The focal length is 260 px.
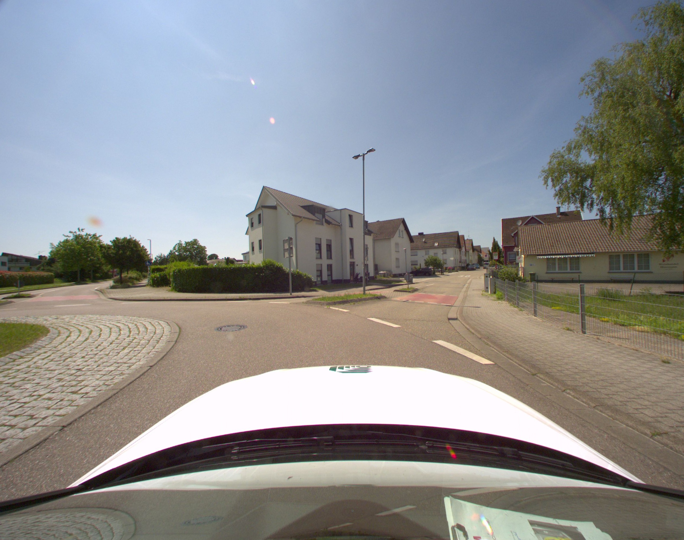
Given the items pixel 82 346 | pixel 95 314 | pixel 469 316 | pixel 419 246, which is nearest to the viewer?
pixel 82 346

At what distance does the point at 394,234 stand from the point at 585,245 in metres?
24.6

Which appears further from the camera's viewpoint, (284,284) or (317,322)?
(284,284)

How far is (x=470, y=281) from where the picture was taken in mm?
30645

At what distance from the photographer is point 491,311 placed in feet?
32.0

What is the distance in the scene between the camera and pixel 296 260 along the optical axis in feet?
81.2

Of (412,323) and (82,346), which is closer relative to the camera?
(82,346)

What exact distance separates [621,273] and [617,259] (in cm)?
132

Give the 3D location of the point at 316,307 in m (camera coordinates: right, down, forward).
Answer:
(-1.22, 1.57, 10.40)

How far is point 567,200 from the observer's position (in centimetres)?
1535

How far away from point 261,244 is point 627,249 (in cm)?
3469

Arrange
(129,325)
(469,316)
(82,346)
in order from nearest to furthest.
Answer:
(82,346) → (129,325) → (469,316)

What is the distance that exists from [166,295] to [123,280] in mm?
22911

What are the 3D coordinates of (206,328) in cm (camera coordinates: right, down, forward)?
(-360, 153, 657)

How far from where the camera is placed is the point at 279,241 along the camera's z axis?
27507 millimetres

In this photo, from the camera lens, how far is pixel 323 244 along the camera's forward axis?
28.4 meters

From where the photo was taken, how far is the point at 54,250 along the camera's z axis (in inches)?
1736

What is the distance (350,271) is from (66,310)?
2292 cm

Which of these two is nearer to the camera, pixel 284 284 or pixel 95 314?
pixel 95 314

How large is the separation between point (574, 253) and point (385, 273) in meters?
23.3

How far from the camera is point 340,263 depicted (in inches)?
1187

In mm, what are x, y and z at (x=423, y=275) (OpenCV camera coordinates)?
(14966, 1314, 49712)

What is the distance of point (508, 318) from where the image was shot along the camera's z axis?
8064 millimetres
